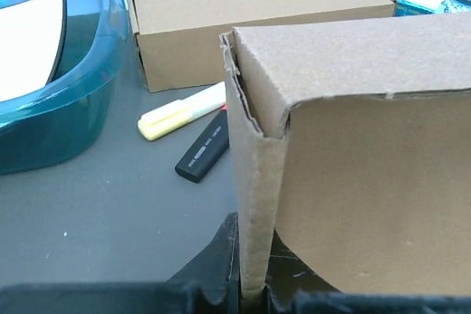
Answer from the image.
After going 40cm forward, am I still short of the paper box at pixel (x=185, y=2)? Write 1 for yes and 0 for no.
0
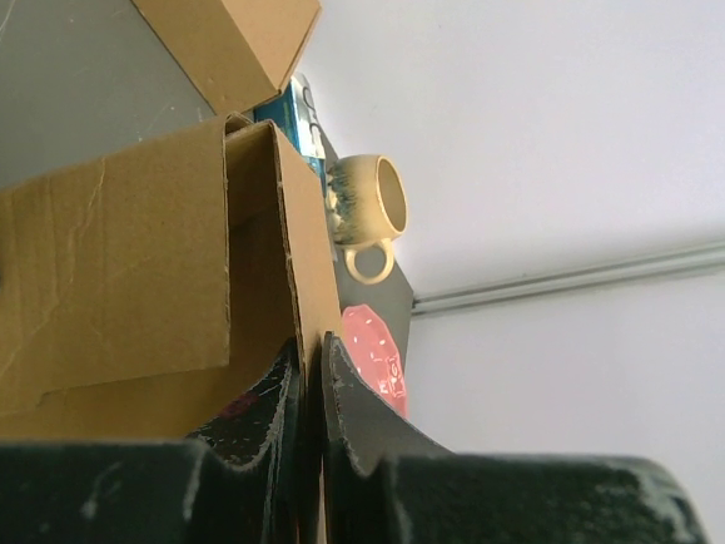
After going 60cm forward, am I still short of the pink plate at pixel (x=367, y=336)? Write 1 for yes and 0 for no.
0
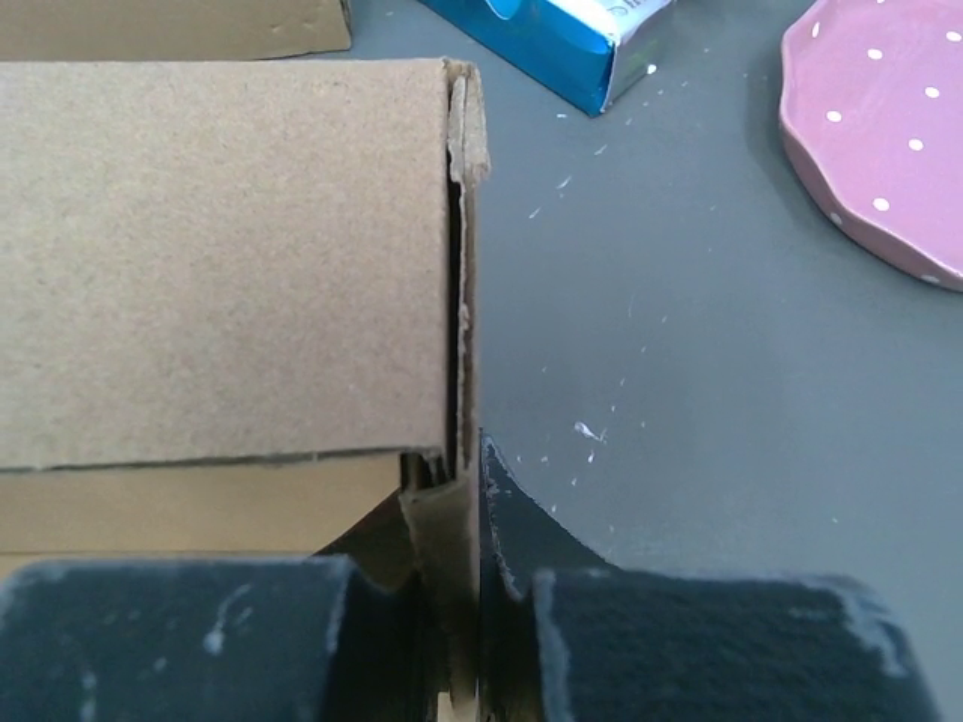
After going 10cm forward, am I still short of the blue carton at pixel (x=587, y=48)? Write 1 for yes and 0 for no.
1
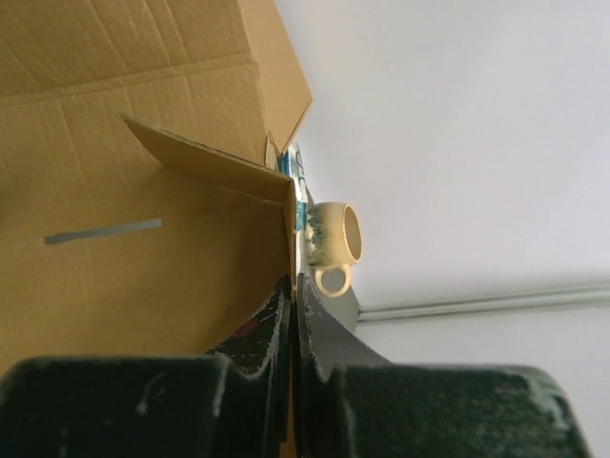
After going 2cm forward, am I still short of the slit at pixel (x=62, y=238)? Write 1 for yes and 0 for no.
1
